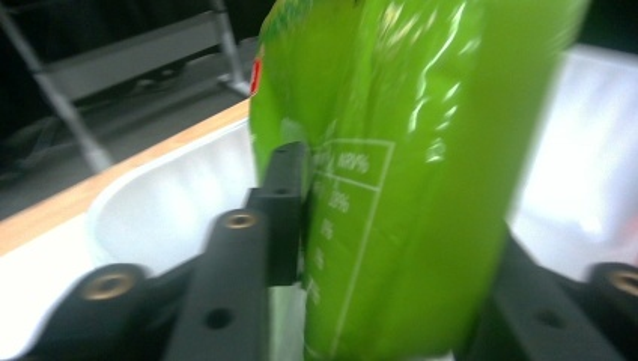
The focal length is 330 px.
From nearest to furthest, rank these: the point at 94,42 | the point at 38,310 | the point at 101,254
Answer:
the point at 101,254, the point at 38,310, the point at 94,42

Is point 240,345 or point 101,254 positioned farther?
point 101,254

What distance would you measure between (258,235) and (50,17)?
1814 mm

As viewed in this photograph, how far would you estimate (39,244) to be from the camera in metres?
0.225

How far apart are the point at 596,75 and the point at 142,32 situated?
6.393ft

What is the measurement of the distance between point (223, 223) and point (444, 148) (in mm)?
49

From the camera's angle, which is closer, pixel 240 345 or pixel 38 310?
pixel 240 345

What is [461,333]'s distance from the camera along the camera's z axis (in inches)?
2.42

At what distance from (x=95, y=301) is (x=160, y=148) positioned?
0.990 feet

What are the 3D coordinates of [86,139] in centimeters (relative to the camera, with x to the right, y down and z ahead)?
(-97.3, -17.5, 135.6)

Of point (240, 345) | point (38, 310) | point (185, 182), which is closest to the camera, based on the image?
point (240, 345)

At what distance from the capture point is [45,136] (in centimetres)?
150.8

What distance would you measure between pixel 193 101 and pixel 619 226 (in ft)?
5.976

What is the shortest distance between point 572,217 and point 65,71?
63.49 inches

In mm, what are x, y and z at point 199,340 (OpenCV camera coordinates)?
(-17, 23, 47)

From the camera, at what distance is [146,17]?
162.0cm

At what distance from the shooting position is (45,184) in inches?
51.20

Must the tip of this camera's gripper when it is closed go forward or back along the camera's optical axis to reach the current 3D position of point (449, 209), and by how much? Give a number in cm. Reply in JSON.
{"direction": "back", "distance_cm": 5.5}

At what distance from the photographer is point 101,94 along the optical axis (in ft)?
5.637

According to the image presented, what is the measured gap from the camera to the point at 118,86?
1756 mm

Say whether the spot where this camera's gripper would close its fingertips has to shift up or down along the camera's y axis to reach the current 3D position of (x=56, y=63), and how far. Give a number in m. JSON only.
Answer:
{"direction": "up", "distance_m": 0.444}

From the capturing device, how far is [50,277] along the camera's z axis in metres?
0.205

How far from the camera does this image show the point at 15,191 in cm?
128.1

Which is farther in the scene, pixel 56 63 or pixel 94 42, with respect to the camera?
pixel 94 42

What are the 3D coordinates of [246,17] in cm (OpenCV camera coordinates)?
(-46.8, -104.8, 208.2)

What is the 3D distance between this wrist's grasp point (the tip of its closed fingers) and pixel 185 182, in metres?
0.070

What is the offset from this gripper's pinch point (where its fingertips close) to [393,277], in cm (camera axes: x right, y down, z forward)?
(0.8, 2.2, -5.0)
